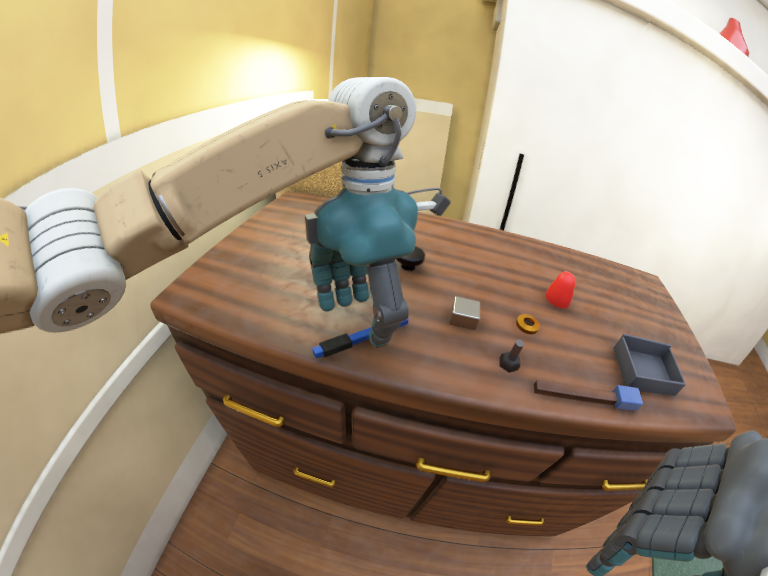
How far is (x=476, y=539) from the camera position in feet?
2.79

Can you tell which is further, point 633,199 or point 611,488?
point 633,199

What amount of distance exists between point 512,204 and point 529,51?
0.76 m

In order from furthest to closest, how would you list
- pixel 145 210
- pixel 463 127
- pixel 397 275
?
1. pixel 463 127
2. pixel 397 275
3. pixel 145 210

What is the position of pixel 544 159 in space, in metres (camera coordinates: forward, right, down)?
(1.277, 0.756, -0.606)

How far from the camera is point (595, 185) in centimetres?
126.2

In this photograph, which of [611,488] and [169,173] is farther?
[611,488]

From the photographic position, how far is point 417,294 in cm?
56.9

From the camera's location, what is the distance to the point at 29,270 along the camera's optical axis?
0.397 ft

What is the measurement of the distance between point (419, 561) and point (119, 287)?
115.3cm

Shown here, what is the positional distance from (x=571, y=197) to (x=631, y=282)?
2.709 ft

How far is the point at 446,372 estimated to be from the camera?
435 millimetres

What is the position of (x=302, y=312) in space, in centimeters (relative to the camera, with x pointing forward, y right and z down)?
(50.7, -13.4, 4.0)

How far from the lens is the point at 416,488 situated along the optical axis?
2.038 ft

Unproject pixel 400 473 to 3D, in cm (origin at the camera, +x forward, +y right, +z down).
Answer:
(57.9, 3.4, 38.4)

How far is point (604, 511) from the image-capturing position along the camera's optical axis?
0.57 m

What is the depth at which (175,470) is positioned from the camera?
77.6 centimetres

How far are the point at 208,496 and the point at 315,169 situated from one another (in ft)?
4.03

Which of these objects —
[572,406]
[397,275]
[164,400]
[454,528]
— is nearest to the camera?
[397,275]

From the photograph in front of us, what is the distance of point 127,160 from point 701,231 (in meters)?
2.46

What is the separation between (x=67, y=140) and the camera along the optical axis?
329 mm

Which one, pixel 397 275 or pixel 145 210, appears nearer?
pixel 145 210

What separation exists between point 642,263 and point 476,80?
1492mm
